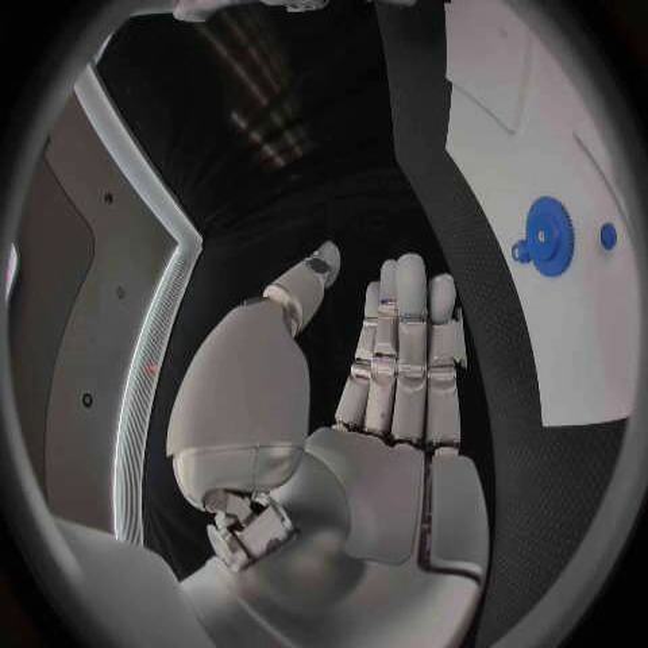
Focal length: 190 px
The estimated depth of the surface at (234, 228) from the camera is 54 in.
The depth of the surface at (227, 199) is 48 in.
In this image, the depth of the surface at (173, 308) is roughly 47 in.
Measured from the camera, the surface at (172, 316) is 47 in away.
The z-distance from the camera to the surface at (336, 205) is 43 in.
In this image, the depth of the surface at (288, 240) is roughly 43 in.
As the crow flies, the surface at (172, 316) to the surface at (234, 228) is 31 in.
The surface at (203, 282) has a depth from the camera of 49 in.
